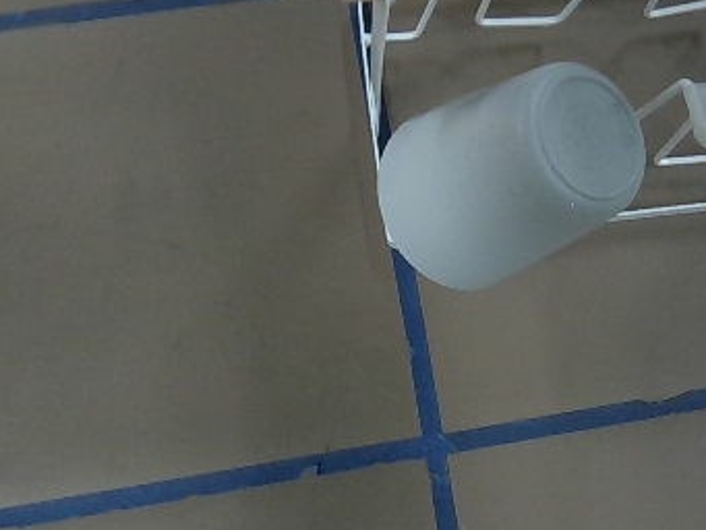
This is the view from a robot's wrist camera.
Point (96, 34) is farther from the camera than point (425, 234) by 12.6 cm.
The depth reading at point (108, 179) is 47.9 cm.
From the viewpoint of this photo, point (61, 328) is 47.0 cm away.
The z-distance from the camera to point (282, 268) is 47.1 cm.
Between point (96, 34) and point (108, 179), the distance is 7.4 cm.
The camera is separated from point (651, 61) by 48.0 cm.
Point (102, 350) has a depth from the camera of 46.8 cm.
